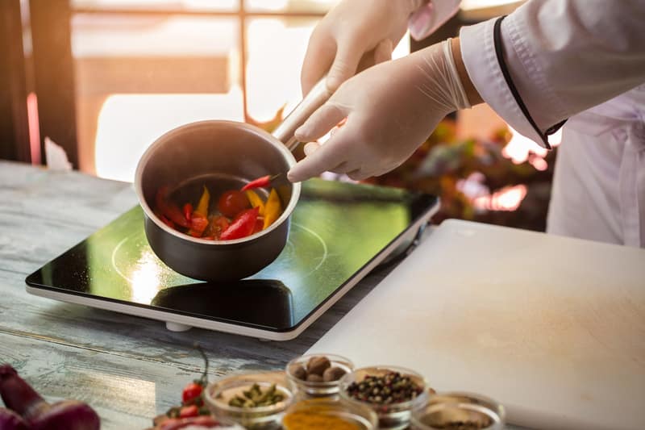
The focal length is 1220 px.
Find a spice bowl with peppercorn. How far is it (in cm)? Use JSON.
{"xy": [459, 413], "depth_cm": 94.6}
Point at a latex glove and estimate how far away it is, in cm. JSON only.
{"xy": [381, 115], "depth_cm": 121.1}
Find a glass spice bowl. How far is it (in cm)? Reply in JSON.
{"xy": [317, 385], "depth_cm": 96.5}
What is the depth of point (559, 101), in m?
1.153
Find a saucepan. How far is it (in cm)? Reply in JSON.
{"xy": [222, 173], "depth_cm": 126.5}
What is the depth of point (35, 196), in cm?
161.5
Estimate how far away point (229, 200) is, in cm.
124.4
